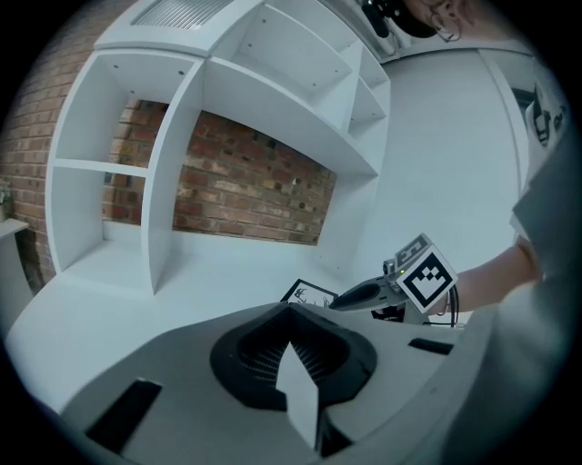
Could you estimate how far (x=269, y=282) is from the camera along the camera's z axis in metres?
0.427

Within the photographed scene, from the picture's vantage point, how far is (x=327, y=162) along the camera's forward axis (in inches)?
23.25

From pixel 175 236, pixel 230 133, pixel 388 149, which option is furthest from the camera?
pixel 388 149

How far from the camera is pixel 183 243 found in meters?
0.407

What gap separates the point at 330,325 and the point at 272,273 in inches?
17.56

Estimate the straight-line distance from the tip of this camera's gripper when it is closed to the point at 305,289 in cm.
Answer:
36.1

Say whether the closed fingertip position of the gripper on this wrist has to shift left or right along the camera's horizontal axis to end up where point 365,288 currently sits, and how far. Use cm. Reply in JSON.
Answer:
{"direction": "right", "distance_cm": 13.0}

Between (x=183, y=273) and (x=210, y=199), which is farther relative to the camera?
(x=210, y=199)

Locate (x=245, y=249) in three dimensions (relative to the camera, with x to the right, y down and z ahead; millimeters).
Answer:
(-182, 77, 543)

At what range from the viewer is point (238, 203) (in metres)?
0.564

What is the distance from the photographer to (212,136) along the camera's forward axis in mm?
424

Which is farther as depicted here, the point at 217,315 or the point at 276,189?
the point at 276,189

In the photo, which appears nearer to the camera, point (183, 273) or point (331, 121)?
point (183, 273)

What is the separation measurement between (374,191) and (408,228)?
0.313m

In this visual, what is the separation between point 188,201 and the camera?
450mm

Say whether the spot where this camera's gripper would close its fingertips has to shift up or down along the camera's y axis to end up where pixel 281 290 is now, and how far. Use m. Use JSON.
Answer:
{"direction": "down", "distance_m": 0.131}

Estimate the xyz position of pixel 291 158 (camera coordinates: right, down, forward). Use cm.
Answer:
(0.4, -35.5, 63.2)

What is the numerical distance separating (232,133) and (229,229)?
0.400 metres

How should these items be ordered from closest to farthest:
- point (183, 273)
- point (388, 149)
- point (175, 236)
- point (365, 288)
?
point (365, 288)
point (183, 273)
point (175, 236)
point (388, 149)

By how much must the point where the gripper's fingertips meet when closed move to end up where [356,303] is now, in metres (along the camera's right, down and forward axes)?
(0.096, 0.062, 0.079)

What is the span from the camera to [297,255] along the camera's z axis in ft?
2.300

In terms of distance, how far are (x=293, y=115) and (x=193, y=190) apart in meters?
0.433

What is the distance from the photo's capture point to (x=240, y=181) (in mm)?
539

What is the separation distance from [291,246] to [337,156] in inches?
17.76

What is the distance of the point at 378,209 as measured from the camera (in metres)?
0.563

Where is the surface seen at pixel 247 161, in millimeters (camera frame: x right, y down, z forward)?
(-180, -292, 530)

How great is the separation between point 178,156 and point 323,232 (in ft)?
2.333
